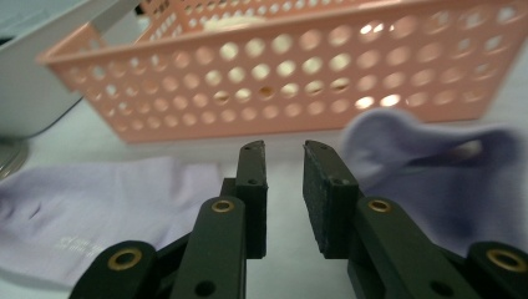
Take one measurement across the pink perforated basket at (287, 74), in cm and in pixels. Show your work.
Real size: about 26.8 cm
Edge pixels: (52, 71), (507, 71)
Size in the image = 507 - 52 = 455 px
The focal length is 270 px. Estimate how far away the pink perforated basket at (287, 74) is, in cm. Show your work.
Depth = focal length * real size / size in the image = 270 * 26.8 / 455 = 15.9 cm
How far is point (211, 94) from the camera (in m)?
0.175
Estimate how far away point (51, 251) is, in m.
0.168
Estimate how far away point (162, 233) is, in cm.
16.0
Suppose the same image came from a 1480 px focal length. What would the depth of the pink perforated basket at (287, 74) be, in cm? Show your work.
Depth = focal length * real size / size in the image = 1480 * 26.8 / 455 = 87.2 cm
